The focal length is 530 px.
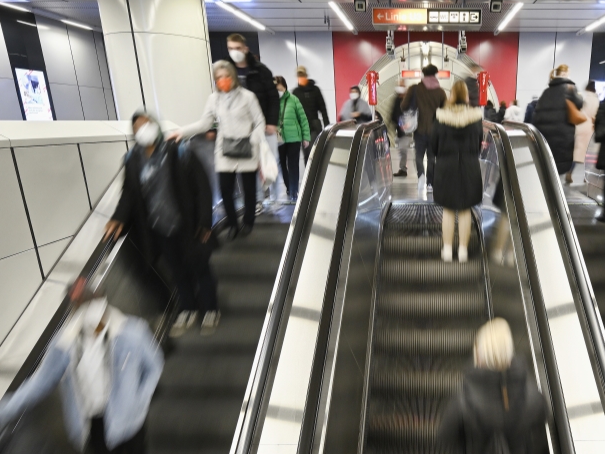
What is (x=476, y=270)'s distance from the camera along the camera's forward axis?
4.69 m

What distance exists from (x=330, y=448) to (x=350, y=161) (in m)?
2.98

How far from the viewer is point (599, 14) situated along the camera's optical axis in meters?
13.4

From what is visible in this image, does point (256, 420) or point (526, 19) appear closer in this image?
point (256, 420)

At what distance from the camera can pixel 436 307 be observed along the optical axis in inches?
174

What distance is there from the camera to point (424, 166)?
25.5 ft

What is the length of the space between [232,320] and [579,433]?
111 inches

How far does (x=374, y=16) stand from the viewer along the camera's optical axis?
10.2m

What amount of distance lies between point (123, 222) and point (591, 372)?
3.29m

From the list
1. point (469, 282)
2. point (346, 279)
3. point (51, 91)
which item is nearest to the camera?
point (346, 279)

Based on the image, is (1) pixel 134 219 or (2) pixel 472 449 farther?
(1) pixel 134 219

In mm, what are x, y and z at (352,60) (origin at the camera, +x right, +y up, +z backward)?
(1956, 5827, -19329)

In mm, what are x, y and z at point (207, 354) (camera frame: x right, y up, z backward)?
(-654, -959, -4108)

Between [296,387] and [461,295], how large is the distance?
2171 millimetres

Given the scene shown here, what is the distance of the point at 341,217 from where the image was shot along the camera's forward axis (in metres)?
4.36

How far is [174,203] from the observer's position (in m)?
4.05

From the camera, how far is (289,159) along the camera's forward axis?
7394mm

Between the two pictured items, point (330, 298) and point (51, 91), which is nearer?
point (330, 298)

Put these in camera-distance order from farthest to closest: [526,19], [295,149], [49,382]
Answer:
[526,19], [295,149], [49,382]

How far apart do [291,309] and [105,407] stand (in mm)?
1146

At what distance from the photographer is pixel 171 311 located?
4488 millimetres

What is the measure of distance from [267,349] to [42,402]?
41.5 inches

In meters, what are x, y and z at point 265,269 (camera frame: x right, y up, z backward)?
(-0.29, -0.42, -5.13)
